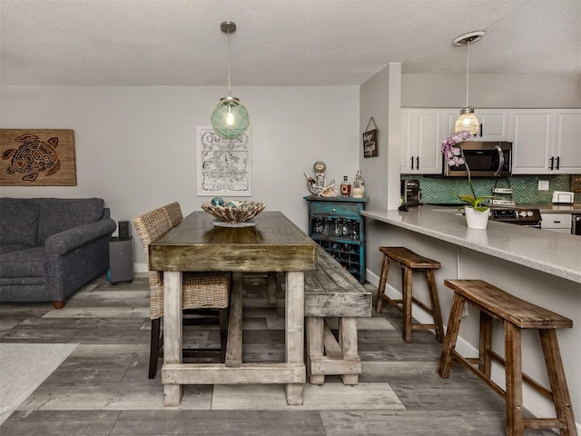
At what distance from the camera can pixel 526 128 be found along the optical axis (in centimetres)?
423

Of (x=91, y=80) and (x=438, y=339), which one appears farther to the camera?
(x=91, y=80)

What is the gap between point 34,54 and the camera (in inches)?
135

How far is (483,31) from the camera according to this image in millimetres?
2936

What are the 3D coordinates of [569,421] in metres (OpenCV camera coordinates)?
(1.17, 0.85, 1.58)

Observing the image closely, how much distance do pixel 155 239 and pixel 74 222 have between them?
2627 millimetres

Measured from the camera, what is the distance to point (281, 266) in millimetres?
1907

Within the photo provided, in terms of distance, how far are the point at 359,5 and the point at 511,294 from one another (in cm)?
201

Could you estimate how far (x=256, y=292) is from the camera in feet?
12.8

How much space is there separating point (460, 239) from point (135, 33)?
2.79 m

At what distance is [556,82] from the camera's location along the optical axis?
428cm

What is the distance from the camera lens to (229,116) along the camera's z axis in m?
2.88

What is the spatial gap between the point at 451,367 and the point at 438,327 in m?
0.35

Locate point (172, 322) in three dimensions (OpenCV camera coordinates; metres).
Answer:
(-0.62, 0.54, 1.97)

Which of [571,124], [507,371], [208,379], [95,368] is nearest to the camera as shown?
[507,371]

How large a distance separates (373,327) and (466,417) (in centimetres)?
117

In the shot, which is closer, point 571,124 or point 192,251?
point 192,251

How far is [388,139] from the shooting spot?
3.75 m

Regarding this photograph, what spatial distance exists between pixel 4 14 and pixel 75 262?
214cm

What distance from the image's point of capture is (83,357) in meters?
2.47

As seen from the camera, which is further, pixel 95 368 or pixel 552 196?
pixel 552 196

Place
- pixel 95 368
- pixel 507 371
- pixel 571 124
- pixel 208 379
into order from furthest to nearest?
pixel 571 124
pixel 95 368
pixel 208 379
pixel 507 371

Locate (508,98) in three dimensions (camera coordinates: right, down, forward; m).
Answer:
(2.47, -1.35, 4.28)
